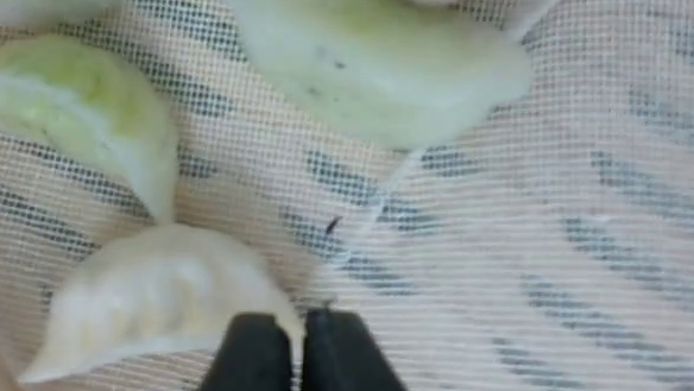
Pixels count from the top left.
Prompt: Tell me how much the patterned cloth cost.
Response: I can't tell the cloth's price from a photo.

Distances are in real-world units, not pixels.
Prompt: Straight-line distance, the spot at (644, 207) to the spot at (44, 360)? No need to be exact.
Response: 12 centimetres.

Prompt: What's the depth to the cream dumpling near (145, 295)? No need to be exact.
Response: 21 centimetres.

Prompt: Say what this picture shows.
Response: It shows pale green and cream dumpling-like pieces on a patterned woven cloth, with dark gripper tips at the bottom edge.

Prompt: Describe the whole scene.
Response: Several dumpling-like pieces, some pale green and one cream, lie on a light woven fabric with dark blue-grey streaks. Two dark gripper tips reach in from the bottom edge, close to the cream piece. The right side of the fabric is mostly empty.

